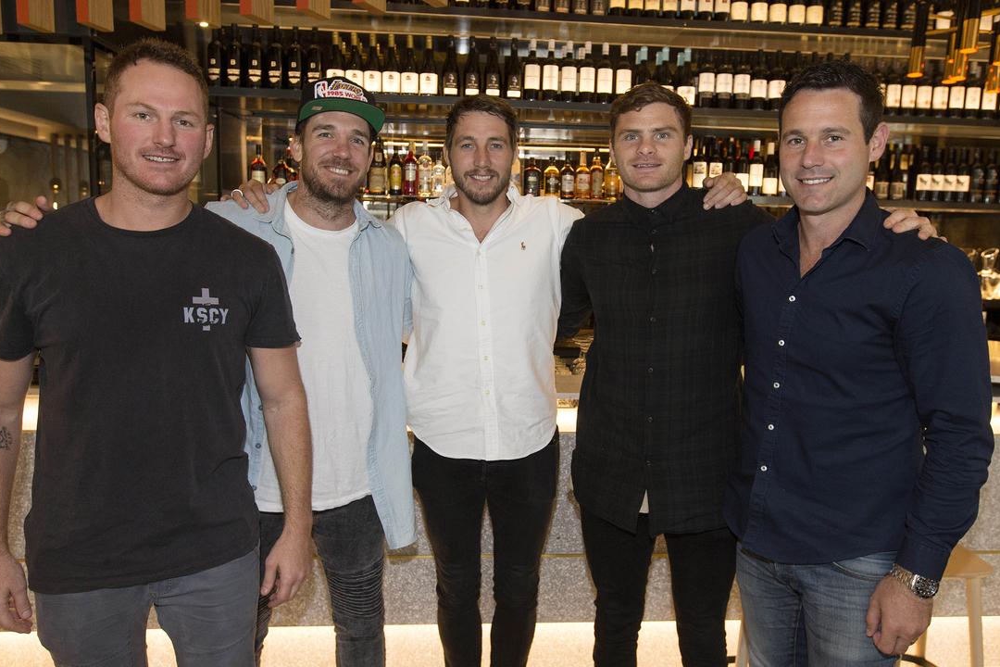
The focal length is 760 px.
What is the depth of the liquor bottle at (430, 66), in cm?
366.6
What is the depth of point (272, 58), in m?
3.820
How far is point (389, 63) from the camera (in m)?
3.734
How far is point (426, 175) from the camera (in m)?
4.059
